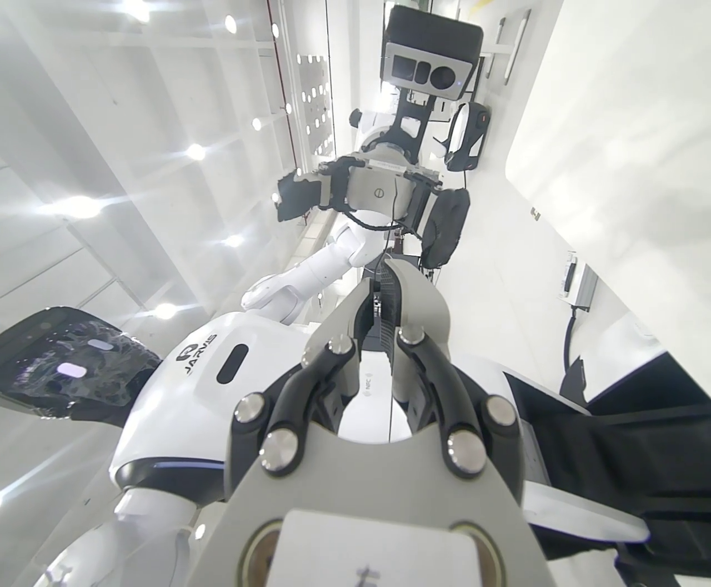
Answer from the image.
Q1. Does point (125, 377) appear closer to the camera than point (108, 230) in this picture? Answer yes or no.
A1. yes

Q2. is point (144, 205) further away than 220 centimetres from cam
Answer yes or no.
A2. yes

Q3. Which one is closer to the lens, point (108, 376) or point (171, 39), in this image?
A3. point (108, 376)

Q4. Given point (303, 197) and point (135, 219), return the one closer to the camera.
A4. point (303, 197)

